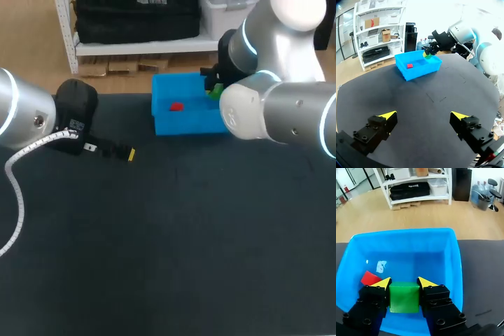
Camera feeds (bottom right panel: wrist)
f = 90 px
Of the two, the blue box at pixel (416, 255) and pixel (403, 296), which is closest to the camera?

pixel (403, 296)

What depth would a depth sensor at the camera report for pixel (354, 230)? In metres, please. No need to be exact. Digits only.

1.4

how far past pixel (454, 182) is pixel (355, 201), depth-wise
In metres, please. No need to be exact. Digits only.

1.0

How long would a straight line from the blue box at pixel (416, 255) to pixel (442, 198) be? In metres, please. No need to be exact. Digits only.

1.5

Based on this photo, what's the distance between pixel (354, 230) and pixel (430, 240)? In metres, please. No need to be exact. Digits only.

1.8

is pixel (374, 218) closer than 3 m to the camera

Yep.

Find the depth of pixel (442, 198). In metres, please. No need to be exact. Digits only.

1.3

